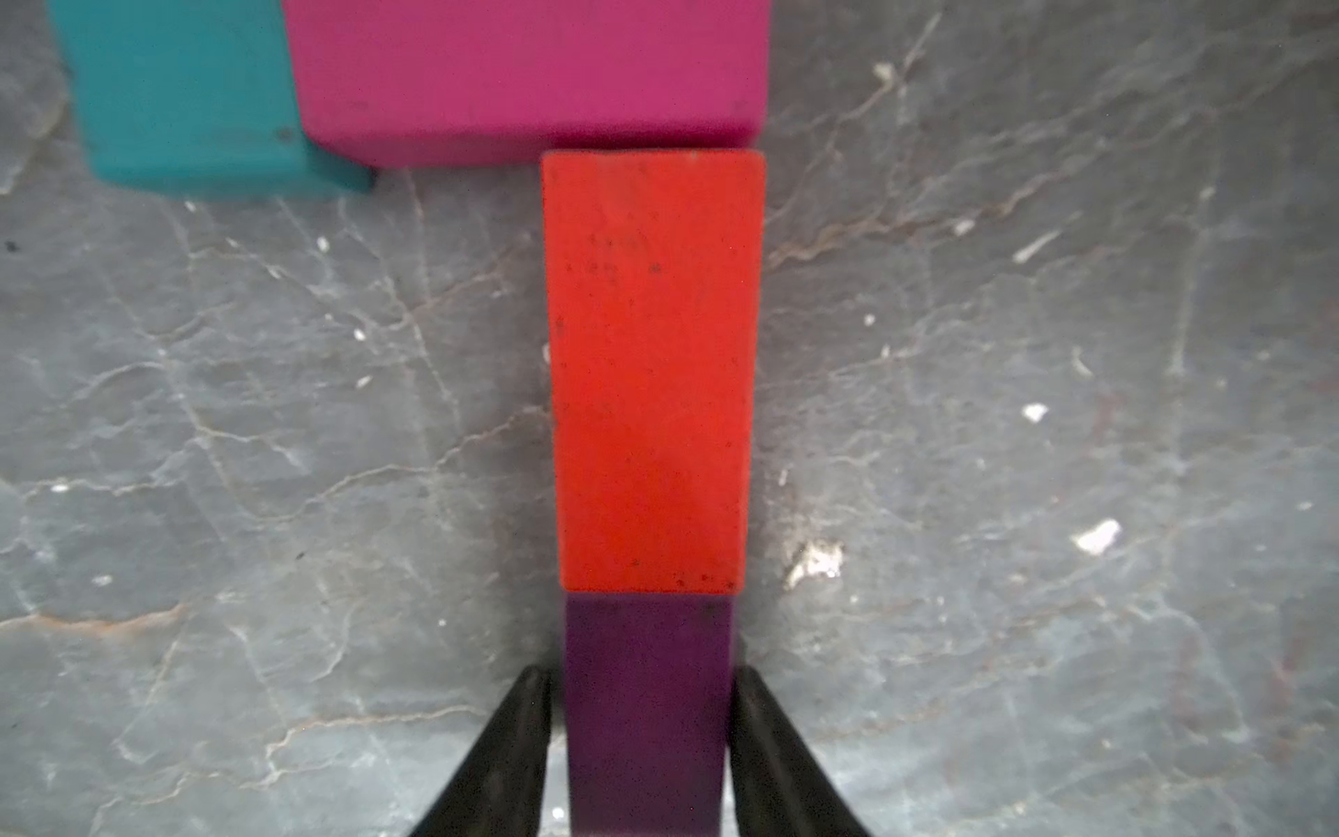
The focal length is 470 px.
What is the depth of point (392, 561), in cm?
9.1
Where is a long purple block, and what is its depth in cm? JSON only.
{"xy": [649, 710], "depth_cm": 8.0}
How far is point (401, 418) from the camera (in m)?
0.085
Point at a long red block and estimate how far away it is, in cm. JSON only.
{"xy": [649, 370], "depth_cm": 6.6}
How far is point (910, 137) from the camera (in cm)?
7.3
